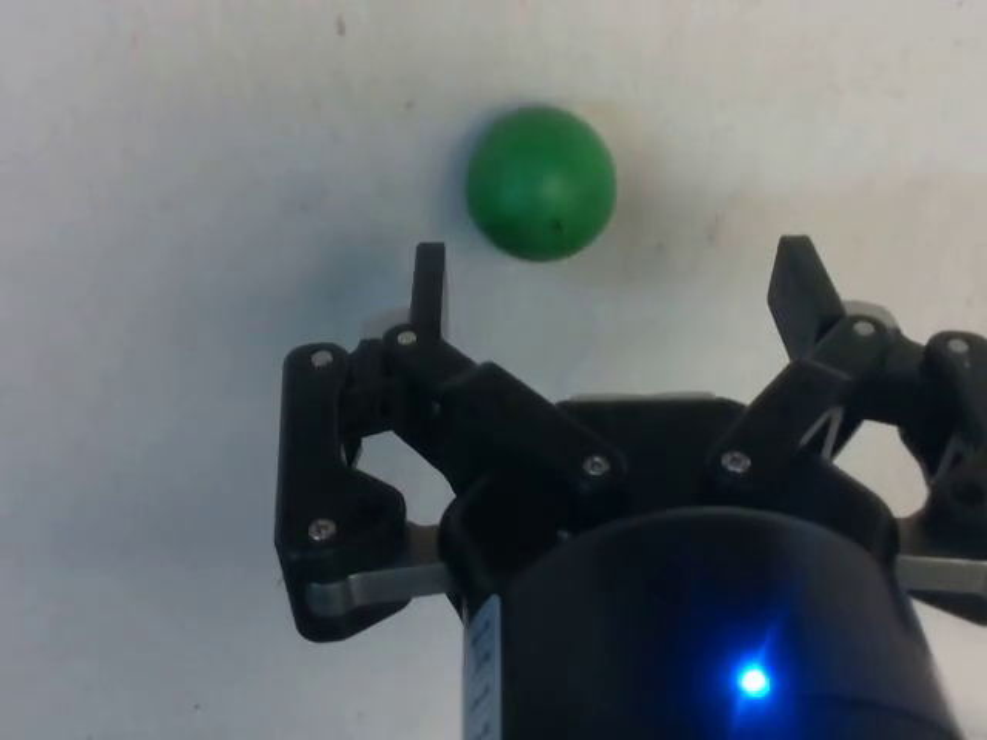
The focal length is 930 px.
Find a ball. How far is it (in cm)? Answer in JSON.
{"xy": [542, 179], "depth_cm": 26.7}
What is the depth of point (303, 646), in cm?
46.4
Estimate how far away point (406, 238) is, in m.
0.310
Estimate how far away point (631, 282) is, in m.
0.325
